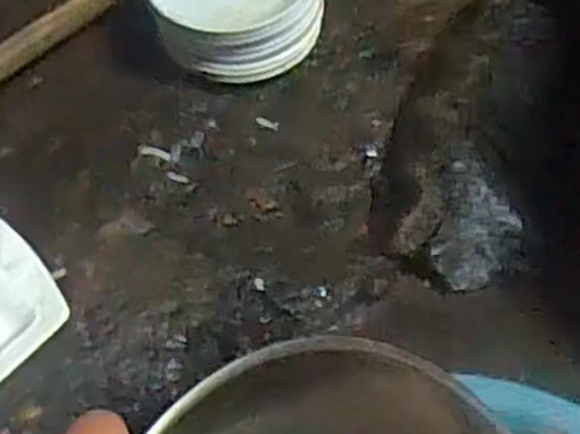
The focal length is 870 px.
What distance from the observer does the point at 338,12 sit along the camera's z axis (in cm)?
85.2

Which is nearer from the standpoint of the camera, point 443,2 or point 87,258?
point 87,258

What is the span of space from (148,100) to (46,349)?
0.848ft

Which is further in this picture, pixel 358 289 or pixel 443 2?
pixel 443 2

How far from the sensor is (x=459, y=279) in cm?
71.8

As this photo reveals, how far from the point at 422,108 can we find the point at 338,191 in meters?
0.115

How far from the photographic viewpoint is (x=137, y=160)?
29.21 inches

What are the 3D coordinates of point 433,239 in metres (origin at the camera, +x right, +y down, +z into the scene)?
(0.119, 0.019, 0.716)

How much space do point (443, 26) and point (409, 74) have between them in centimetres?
6.2

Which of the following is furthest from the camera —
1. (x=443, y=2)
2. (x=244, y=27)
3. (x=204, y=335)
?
(x=443, y=2)

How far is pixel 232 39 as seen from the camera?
2.434 ft

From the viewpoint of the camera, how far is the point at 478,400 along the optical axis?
517mm

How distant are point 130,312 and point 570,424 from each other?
0.328 metres

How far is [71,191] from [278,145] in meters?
0.189

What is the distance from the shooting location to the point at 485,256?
28.36 inches

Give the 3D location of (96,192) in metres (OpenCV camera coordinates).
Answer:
(-0.158, -0.020, 0.710)

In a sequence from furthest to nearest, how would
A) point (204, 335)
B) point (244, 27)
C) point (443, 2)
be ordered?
1. point (443, 2)
2. point (244, 27)
3. point (204, 335)

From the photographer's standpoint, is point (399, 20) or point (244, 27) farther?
point (399, 20)

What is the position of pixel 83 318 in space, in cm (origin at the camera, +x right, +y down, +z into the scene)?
(-15.5, 7.6, 64.9)

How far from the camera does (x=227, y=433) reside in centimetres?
51.5

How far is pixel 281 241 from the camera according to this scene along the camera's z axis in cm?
72.5

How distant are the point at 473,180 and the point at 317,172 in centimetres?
13.6

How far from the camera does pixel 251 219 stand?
2.401 ft
